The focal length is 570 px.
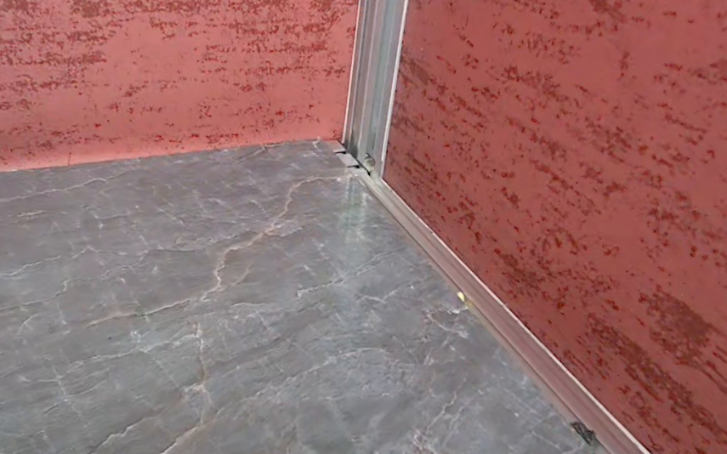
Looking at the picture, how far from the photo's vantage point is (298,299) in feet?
1.145

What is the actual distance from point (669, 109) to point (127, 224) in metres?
0.337

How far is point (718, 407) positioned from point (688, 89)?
156 mm

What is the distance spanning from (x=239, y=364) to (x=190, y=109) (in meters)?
0.277

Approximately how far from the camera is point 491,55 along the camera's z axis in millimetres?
435

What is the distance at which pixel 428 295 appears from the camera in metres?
0.371

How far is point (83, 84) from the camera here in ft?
1.472

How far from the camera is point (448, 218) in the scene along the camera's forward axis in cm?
51.1

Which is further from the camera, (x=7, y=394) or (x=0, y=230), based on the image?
(x=0, y=230)

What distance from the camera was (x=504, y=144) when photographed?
1.425ft

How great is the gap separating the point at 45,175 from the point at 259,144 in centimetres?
19.9

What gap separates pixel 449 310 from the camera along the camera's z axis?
0.361m

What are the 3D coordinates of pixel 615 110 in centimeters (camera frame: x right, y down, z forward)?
(14.4, -6.3, 34.9)

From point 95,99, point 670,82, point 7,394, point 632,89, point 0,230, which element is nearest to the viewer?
point 7,394

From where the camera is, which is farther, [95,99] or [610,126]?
[95,99]

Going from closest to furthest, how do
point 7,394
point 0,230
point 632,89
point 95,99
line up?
1. point 7,394
2. point 632,89
3. point 0,230
4. point 95,99

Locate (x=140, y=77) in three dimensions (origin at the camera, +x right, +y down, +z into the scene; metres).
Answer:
(-0.188, -0.117, 0.468)

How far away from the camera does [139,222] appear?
39.2cm

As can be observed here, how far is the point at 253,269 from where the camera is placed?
1.198 feet

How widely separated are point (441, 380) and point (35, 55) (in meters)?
0.371

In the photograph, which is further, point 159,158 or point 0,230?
point 159,158

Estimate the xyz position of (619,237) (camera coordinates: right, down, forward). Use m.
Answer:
(0.151, 0.006, 0.358)

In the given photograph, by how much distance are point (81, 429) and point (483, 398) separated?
0.200 meters
